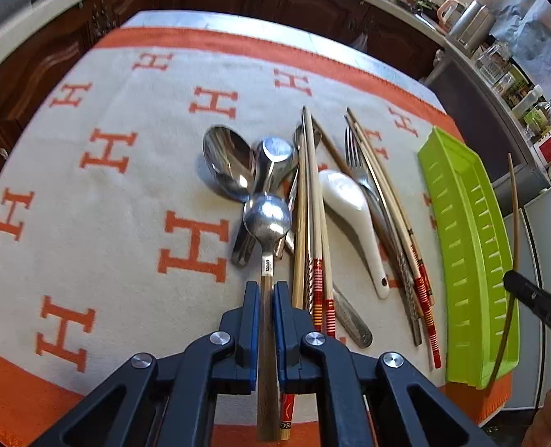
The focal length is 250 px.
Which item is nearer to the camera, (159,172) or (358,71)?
(159,172)

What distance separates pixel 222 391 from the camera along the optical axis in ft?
0.210

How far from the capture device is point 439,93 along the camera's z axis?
74.1 cm

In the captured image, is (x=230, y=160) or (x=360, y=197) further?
(x=360, y=197)

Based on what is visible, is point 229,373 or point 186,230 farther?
point 186,230

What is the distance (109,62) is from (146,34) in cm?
8.9

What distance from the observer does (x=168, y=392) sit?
0.191 feet

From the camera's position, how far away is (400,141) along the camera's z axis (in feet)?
0.953

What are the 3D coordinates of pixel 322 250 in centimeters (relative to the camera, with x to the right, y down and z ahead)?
(3.4, 2.0, 18.0)

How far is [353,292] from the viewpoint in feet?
0.604

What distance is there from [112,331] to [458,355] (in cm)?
29.0

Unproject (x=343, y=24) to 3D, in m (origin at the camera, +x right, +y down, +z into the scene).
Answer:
(0.261, -0.728, 0.683)

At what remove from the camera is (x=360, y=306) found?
0.594 feet

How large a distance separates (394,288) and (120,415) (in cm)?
21.2

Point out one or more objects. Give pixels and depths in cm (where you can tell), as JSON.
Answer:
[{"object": "thin brown stick", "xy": [516, 229]}, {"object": "cloth", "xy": [99, 203], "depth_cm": 15.4}, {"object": "fork", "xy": [361, 170], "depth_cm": 24.0}, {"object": "green tray", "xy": [467, 244], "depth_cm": 19.5}, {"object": "large spoon", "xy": [228, 162], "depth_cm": 17.6}, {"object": "white spoon", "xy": [353, 215], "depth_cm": 19.5}]

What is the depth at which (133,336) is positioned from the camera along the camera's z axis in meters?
0.128

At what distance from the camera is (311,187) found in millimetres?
199
